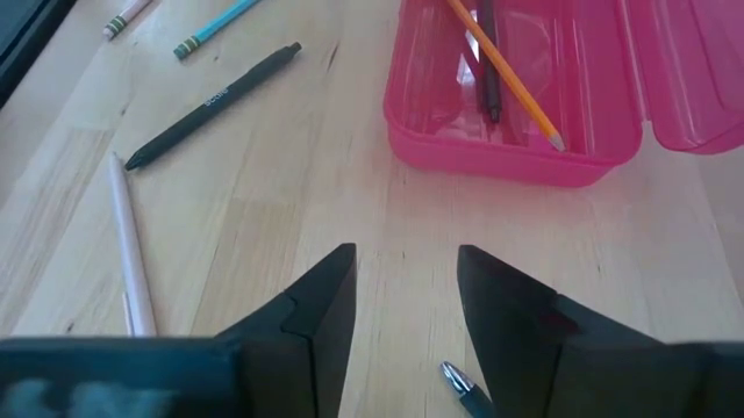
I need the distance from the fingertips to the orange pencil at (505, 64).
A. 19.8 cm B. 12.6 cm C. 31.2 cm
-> A.
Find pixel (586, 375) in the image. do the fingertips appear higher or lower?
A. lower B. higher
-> B.
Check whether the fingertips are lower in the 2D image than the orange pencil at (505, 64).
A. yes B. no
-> A.
